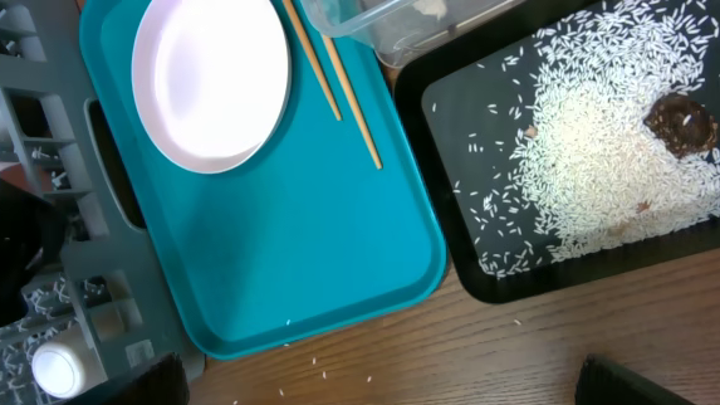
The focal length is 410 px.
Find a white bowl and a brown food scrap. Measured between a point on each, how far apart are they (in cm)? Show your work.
White bowl: at (211, 61), depth ≈ 39.2 cm
Brown food scrap: at (680, 121), depth ≈ 26.6 cm
Difference across the image ≈ 37.2 cm
Depth difference = 39.2 − 26.6 = 12.6 cm
Total distance = √(difference across the image² + depth difference²) = √(37.2² + 12.6²) = 39.3 cm
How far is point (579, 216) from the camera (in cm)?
29.8
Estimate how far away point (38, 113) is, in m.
0.390
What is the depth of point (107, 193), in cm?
41.7
